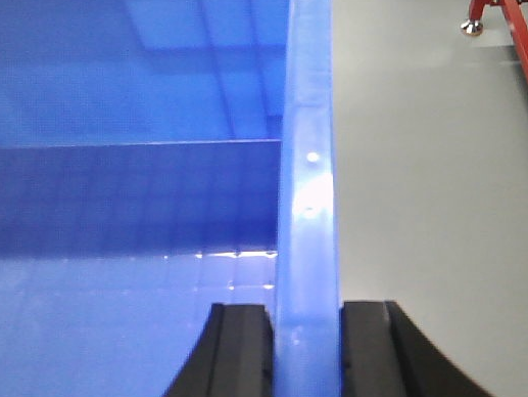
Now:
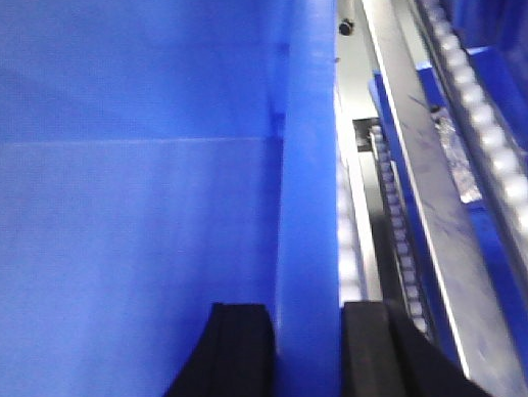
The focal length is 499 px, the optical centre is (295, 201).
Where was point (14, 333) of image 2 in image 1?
[14, 357]
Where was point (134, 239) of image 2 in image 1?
[137, 263]
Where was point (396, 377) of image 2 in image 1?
on the gripper
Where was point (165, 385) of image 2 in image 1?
out of view
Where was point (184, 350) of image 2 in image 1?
hidden
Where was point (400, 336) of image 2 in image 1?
on the gripper
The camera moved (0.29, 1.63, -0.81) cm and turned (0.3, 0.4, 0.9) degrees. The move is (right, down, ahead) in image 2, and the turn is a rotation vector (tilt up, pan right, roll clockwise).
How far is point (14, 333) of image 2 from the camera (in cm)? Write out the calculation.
Same point in image 1: (14, 357)
Lens distortion: small
Corrected for the turn = (14, 357) rotated by (-0.3, -0.4, -0.9) degrees = (11, 365)
Parallax in y = 365 − 333 = 32 px
Pixels from centre = 365 − 201 = 164 px
Depth = (focal length × move down − pixels from centre × move ahead) ÷ parallax = (499 × 1.63 − 164 × (-0.81)) ÷ 32 = (813.37 − (-132.84)) ÷ 32 = 946.21 ÷ 32 = 29.6 cm
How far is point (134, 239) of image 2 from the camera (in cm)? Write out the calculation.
Same point in image 1: (137, 263)
Lens distortion: small
Corrected for the turn = (137, 263) rotated by (-0.3, -0.4, -0.9) degrees = (134, 268)
Parallax in y = 268 − 239 = 29 px
Pixels from centre = 268 − 201 = 67 px
Depth = (focal length × move down − pixels from centre × move ahead) ÷ parallax = (499 × 1.63 − 67 × (-0.81)) ÷ 29 = (813.37 − (-54.27)) ÷ 29 = 867.64 ÷ 29 = 29.9 cm
